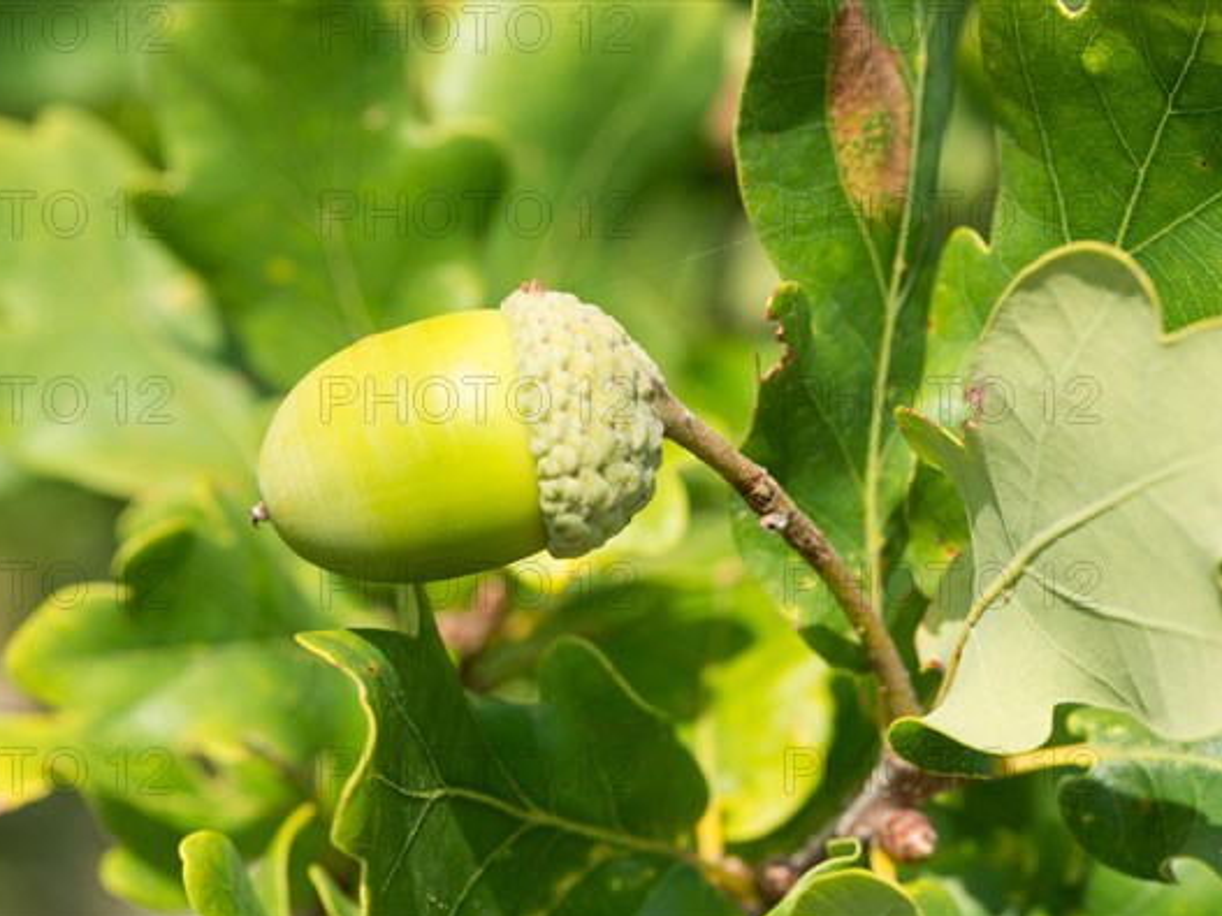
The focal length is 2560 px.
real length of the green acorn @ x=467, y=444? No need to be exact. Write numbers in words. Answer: one inch
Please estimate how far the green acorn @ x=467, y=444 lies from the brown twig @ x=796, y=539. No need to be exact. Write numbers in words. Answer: one inch
